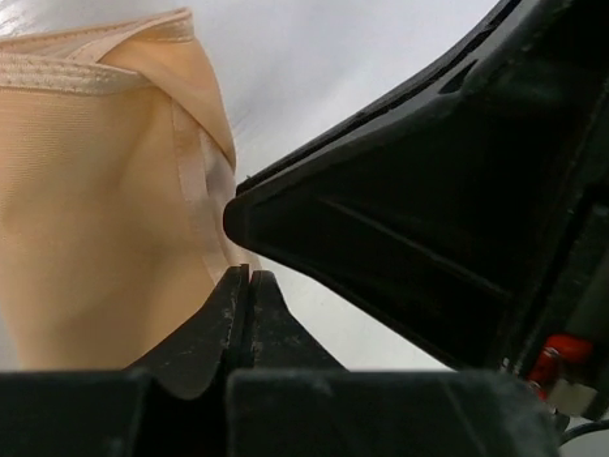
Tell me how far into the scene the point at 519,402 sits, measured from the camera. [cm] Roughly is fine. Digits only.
3
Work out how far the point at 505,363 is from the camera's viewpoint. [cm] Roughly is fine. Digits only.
11
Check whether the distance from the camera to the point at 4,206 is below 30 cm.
Yes.
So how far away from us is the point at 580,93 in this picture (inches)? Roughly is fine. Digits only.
3
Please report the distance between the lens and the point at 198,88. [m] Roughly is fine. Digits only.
0.15
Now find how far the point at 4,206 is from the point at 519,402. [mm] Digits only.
125
